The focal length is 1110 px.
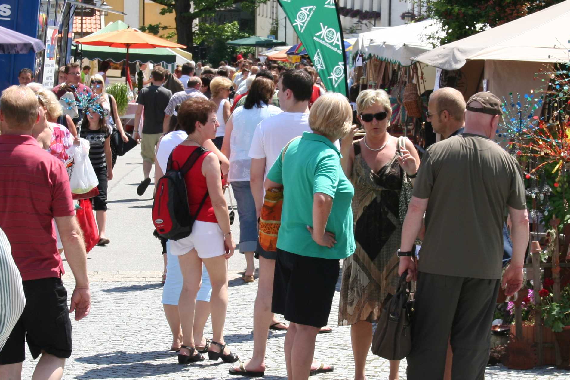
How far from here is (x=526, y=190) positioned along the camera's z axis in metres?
7.69

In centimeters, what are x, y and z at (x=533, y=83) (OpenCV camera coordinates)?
(249, -107, 1116)

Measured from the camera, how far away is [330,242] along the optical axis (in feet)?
18.8

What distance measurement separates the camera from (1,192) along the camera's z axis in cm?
488

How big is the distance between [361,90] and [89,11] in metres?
16.6

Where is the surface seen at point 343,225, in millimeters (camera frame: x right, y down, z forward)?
(308, 187, 5822)

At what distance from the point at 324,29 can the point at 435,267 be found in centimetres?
532

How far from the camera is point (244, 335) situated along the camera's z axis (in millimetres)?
7955

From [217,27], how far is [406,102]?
38679 millimetres

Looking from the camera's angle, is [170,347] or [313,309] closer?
[313,309]

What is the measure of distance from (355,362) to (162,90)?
30.1 feet

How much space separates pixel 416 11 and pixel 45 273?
36828 mm

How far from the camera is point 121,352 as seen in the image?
7.42 m

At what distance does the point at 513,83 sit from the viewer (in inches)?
443

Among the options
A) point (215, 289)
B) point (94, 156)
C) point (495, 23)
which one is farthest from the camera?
point (495, 23)

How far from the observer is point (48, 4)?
18023 millimetres

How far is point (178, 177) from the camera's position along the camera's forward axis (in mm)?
6786

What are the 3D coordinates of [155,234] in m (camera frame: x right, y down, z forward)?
(-0.79, 0.27, 6.86)

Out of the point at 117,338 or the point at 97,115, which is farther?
the point at 97,115

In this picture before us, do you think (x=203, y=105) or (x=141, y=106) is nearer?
(x=203, y=105)

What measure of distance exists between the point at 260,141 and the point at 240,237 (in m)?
2.01

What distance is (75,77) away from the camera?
14058 mm

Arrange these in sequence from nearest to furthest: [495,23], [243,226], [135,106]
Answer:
[243,226]
[495,23]
[135,106]
